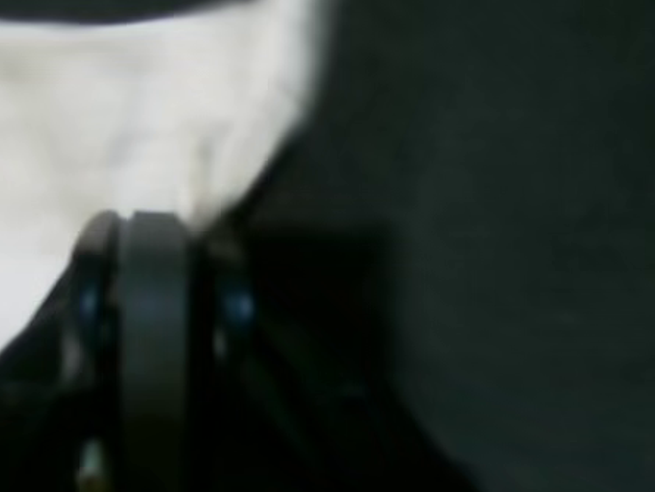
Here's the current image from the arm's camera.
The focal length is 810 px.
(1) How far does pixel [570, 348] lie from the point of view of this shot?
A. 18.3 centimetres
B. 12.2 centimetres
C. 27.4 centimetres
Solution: B. 12.2 centimetres
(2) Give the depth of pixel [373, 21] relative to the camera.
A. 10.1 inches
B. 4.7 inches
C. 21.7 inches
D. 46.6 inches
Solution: B. 4.7 inches
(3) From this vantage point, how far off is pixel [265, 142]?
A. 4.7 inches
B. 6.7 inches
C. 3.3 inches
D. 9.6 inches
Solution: A. 4.7 inches
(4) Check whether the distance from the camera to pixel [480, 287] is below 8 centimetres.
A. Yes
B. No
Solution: B. No
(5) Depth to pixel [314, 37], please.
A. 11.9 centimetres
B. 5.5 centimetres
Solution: A. 11.9 centimetres
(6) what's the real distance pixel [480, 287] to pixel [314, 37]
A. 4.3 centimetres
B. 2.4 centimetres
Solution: A. 4.3 centimetres
